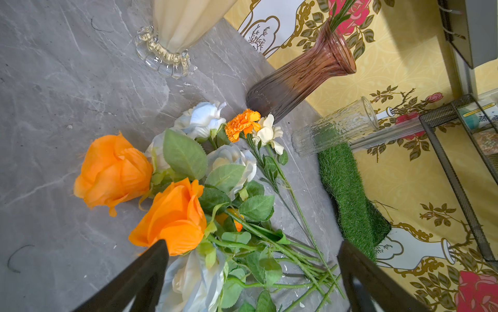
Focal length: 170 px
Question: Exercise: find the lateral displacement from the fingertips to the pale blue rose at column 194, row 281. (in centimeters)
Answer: 5.3 centimeters left.

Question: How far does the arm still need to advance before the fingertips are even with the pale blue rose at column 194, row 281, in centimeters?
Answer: 3.2 centimeters.

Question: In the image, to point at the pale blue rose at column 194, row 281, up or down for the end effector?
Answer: Down.

